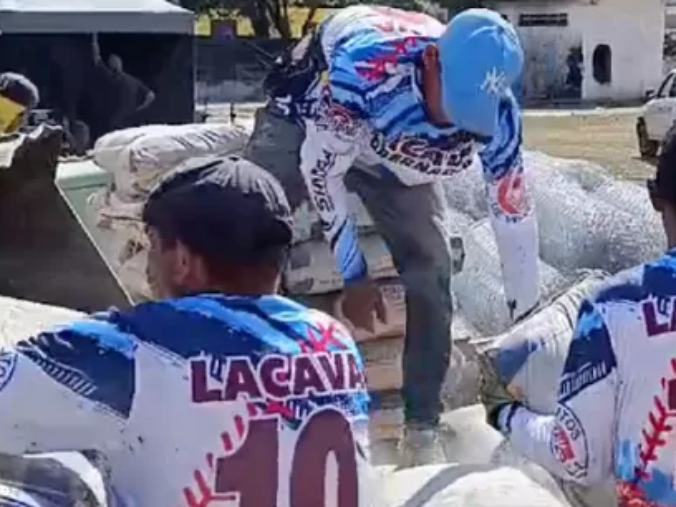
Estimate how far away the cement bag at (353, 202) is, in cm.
544.5
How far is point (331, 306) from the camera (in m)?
5.535
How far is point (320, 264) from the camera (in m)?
5.512
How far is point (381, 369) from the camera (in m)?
5.559
